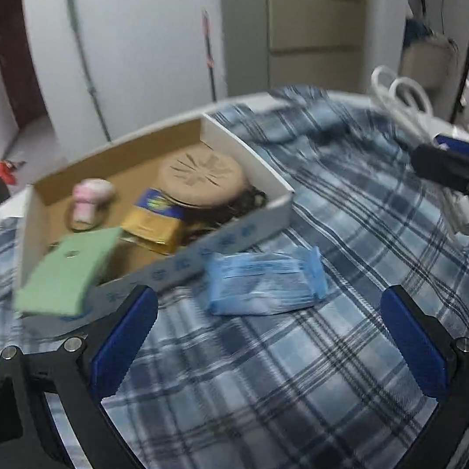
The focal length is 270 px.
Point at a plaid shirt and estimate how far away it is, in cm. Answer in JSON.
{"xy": [309, 394], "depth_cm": 13.6}
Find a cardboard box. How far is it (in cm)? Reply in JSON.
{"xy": [130, 163], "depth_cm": 29.3}
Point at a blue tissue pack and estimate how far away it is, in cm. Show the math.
Location: (246, 284)
Endpoints: (208, 287), (325, 277)
Span in pixels = sqrt((325 - 208)^2 + (287 - 277)^2) = 117 px
Real span: about 7.9 cm
Depth = focal length * real span / span in pixels = 270 * 7.9 / 117 = 18.2 cm
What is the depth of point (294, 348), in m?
0.160
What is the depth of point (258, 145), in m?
0.339
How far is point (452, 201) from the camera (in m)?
0.127
